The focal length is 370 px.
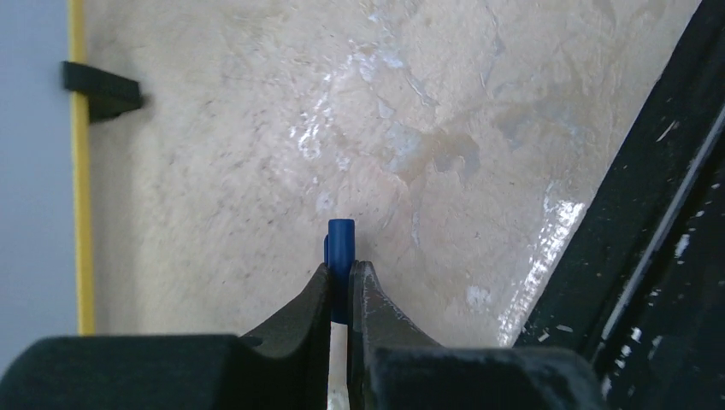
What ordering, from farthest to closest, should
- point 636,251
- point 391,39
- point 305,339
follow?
point 391,39 > point 636,251 > point 305,339

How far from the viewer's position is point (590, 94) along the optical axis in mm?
170

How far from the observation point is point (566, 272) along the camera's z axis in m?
0.16

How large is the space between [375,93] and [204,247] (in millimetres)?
111

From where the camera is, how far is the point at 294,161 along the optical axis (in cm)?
17.8

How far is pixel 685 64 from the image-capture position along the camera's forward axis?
16.8cm

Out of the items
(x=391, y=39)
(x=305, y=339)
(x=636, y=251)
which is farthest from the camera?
(x=391, y=39)

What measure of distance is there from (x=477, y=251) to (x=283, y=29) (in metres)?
0.15

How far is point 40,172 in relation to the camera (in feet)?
0.49

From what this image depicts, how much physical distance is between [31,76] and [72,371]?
0.18m

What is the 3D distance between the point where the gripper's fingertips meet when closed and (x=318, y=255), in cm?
2.7

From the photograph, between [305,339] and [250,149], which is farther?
[250,149]

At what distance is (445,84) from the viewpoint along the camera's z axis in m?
0.18

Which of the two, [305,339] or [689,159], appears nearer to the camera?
[305,339]

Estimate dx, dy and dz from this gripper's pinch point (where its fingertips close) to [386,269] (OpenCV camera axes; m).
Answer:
(0.016, 0.004, 0.018)

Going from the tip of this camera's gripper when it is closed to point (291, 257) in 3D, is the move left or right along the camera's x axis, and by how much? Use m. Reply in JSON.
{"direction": "left", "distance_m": 0.028}

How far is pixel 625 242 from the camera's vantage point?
0.16 metres

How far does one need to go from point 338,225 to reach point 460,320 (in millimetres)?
69

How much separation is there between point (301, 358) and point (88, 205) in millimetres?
151

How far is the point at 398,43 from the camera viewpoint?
18.2 centimetres

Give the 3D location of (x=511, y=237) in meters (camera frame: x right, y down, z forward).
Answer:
(0.064, 0.013, 0.164)

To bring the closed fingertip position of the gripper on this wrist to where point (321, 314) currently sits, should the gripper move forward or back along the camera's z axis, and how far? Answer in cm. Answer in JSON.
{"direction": "back", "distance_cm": 5.0}

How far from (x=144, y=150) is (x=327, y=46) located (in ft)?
0.35

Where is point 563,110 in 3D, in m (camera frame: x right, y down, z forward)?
(0.091, -0.045, 0.170)

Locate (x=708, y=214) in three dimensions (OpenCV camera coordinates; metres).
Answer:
(0.145, 0.003, 0.155)

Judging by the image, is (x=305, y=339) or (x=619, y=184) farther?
(x=619, y=184)

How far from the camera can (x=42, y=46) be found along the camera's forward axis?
6.23 inches
